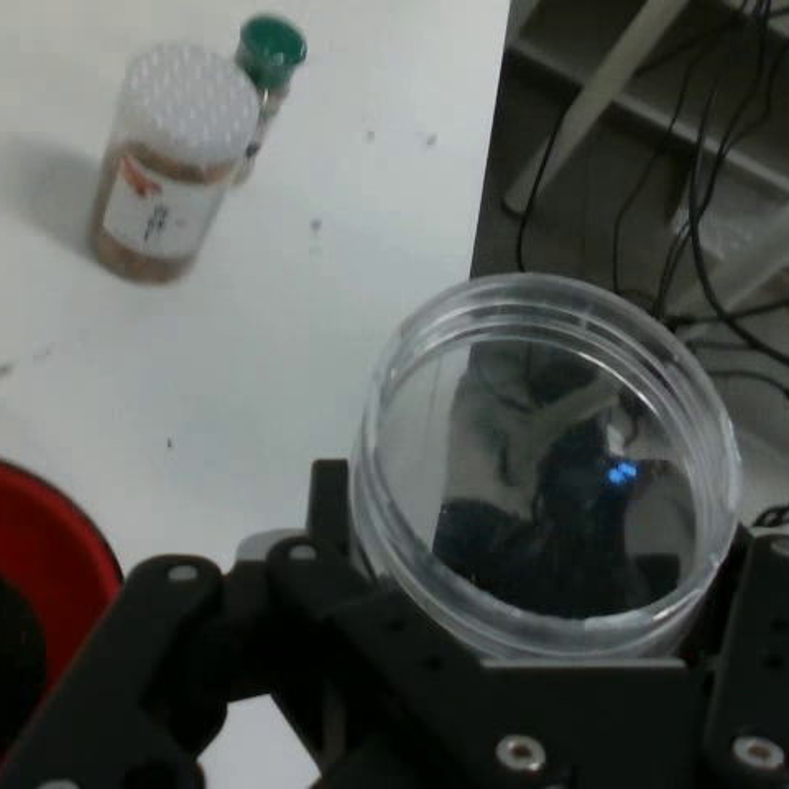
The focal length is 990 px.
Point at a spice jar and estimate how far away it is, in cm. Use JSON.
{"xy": [188, 114], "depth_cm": 45.3}
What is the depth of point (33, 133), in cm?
56.3
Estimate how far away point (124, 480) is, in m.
0.482
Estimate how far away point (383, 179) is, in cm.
64.7
